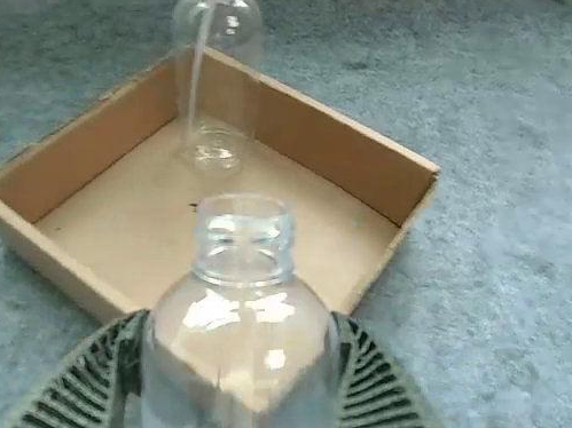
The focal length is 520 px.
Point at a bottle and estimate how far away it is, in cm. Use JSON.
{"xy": [217, 23], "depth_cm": 22.6}
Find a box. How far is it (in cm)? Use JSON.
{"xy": [94, 203], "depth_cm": 27.4}
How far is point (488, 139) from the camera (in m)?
0.32
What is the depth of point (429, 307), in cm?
24.9
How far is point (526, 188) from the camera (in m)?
0.30
